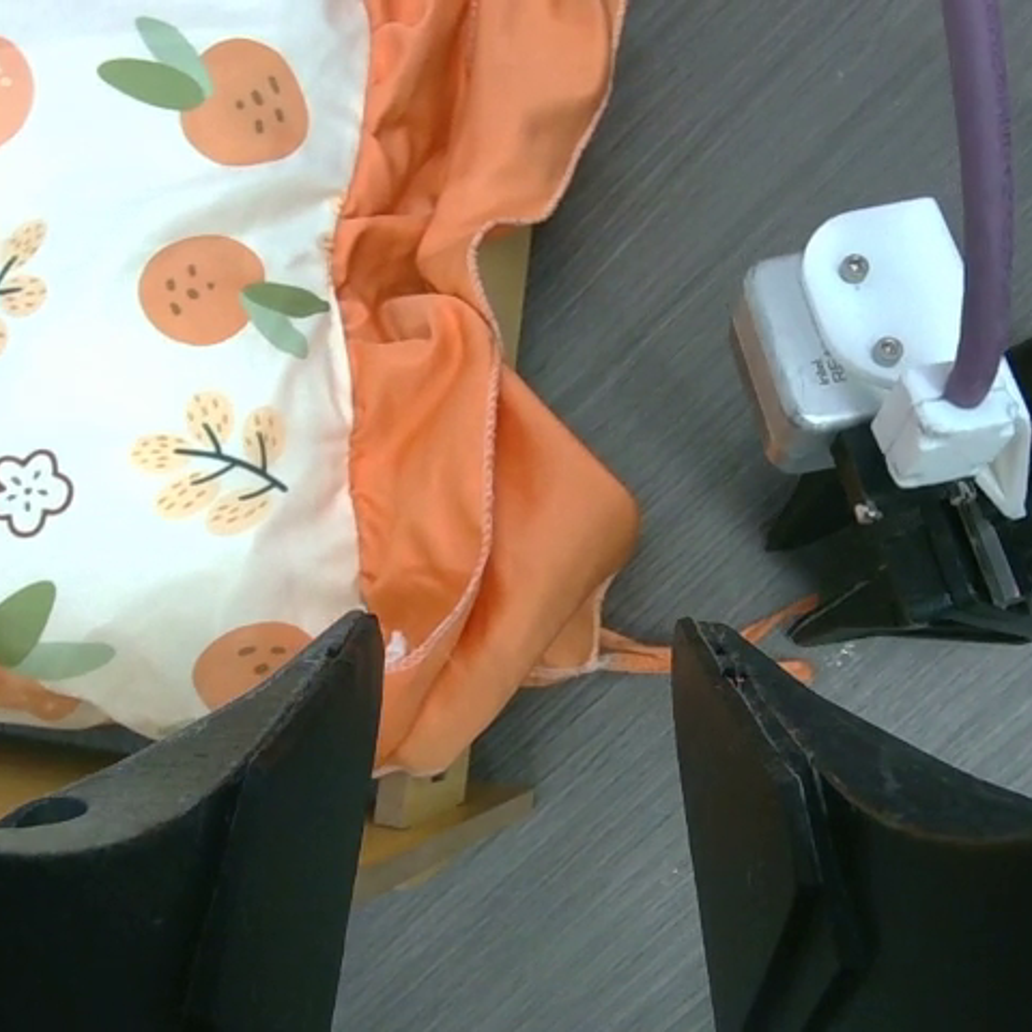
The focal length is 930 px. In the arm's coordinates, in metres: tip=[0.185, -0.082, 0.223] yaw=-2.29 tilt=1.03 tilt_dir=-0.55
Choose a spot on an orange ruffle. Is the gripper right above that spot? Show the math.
Orange ruffle: pixel (497, 514)
Spot straight below the gripper: (694, 639)
Error right in the picture ≈ -0.038 m
Error up in the picture ≈ 0.033 m
Picture right, in the arm's axes = (cos(yaw), sin(yaw)) = (cos(-2.29), sin(-2.29)) = (-0.659, -0.752)
Picture up, in the arm's axes = (-sin(yaw), cos(yaw)) = (0.752, -0.659)
Move = error right * picture right + error up * picture up = -0.038 * (-0.659, -0.752) + 0.033 * (0.752, -0.659) = (0.050, 0.007) m
Target = tip + move = (0.185, -0.082) + (0.050, 0.007) = (0.235, -0.075) m
Distance to move = sqrt(0.050^2 + 0.007^2) = 0.050 m
Lined up (within 0.02 m)? 0.050 >= 0.02, so no
